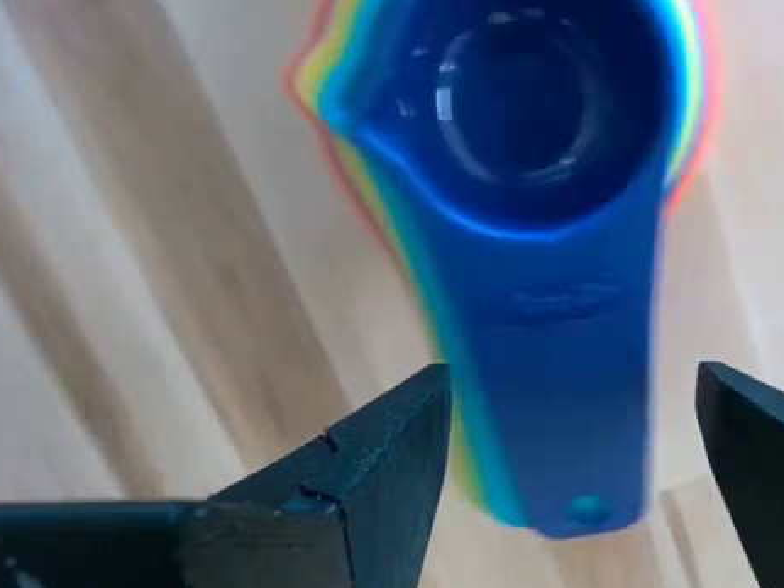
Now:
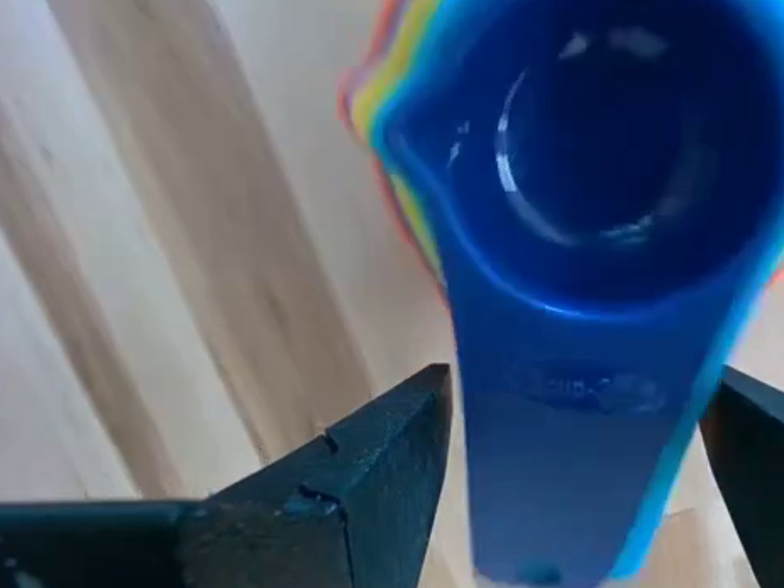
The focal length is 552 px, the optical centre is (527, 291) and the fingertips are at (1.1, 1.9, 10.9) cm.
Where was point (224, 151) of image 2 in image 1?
[176, 136]
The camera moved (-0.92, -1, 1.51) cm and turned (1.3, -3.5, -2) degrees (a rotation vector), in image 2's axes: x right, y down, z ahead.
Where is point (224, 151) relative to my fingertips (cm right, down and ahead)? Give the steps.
Same point in image 1: (176, 136)
Lens distortion: small
With the camera's turn undone = (176, 136) rotated by (-1.3, 3.5, 2) degrees = (229, 144)
Parallax in y = 144 - 151 = -7 px, too small to triangulate
Depth by eye ≈ 15.5 cm
Right of the camera = (x - centre x) × depth / focal length = (224 - 527) × 15.5 / 552 = -8.5 cm
Down from the camera = (y - centre y) × depth / focal length = (151 - 291) × 15.5 / 552 = -3.9 cm
Offset = (right, down, depth) - fingertips = (-8.5, -3.9, 15.5) - (1.1, 1.9, 10.9) = (-9.6, -5.8, 4.6) cm
If I closed now, would that point be between the fingertips? no
